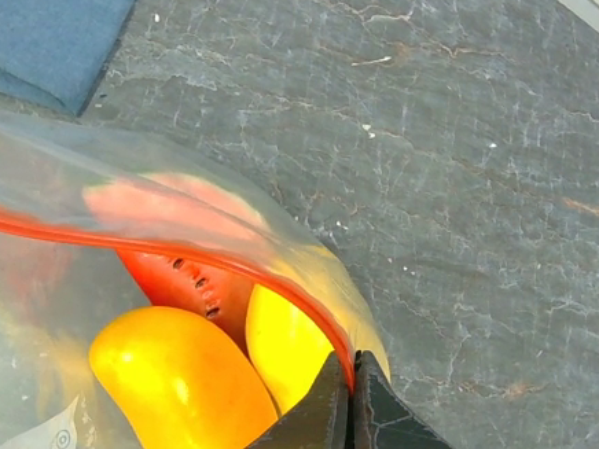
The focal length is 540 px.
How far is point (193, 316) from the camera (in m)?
0.266
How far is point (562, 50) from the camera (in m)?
0.472
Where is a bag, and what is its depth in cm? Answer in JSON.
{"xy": [6, 376], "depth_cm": 31.7}
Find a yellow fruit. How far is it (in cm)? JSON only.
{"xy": [188, 392], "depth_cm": 23.9}
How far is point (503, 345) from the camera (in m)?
0.429
